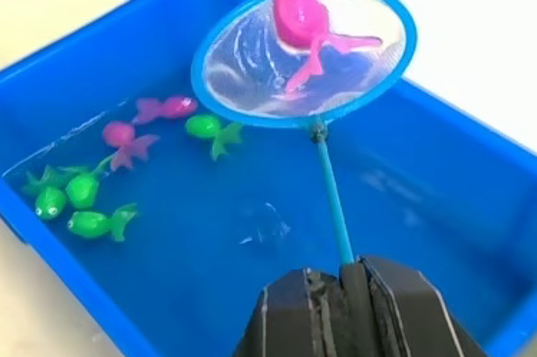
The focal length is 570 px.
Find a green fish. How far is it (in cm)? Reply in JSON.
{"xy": [86, 222], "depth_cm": 30.1}
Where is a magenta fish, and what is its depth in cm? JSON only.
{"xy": [121, 136], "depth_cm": 34.0}
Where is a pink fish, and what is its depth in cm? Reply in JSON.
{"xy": [300, 15], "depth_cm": 19.2}
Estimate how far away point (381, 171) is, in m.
0.323
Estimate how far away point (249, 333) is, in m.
0.070
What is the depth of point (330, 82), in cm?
18.7
